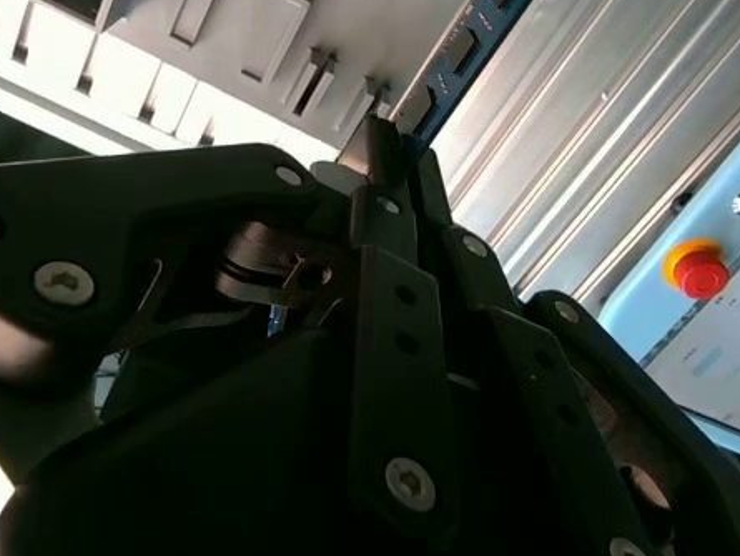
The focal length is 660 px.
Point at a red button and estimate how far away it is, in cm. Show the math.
Position in the image: (700, 275)
Edge pixels: (678, 286), (723, 264)
Apparent size = √((723 - 678)² + (286 - 264)²) = 50 px
Real size ≈ 2.8 cm
Distance from the camera = focal length × real size / apparent size = 660 × 2.8 / 50 = 37.0 cm
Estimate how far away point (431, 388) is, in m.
0.083
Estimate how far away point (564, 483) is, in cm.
7.6
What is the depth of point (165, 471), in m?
0.064
